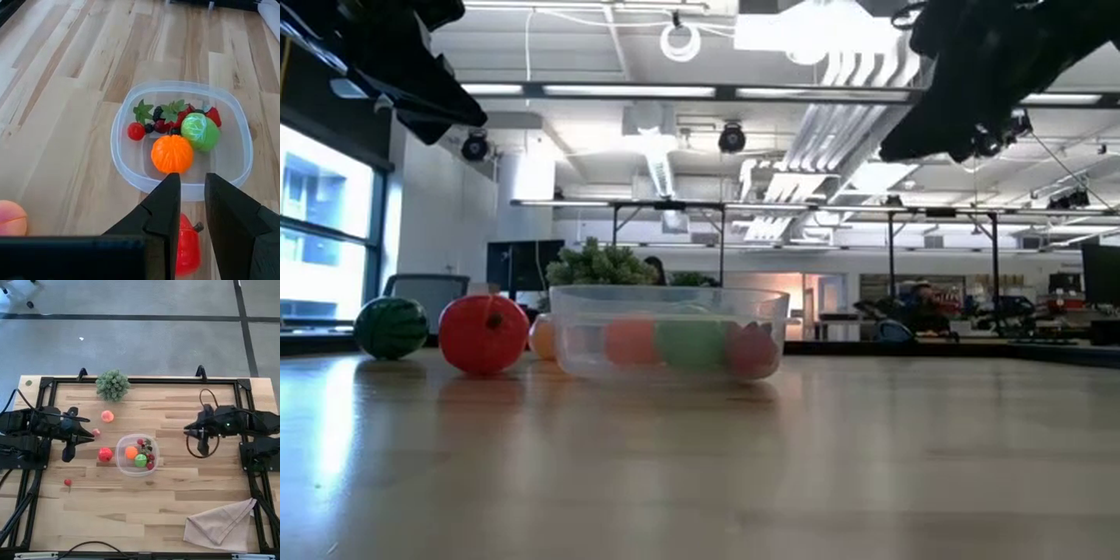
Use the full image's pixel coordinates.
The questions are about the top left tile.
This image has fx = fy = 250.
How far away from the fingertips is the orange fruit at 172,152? 195 mm from the fingertips.
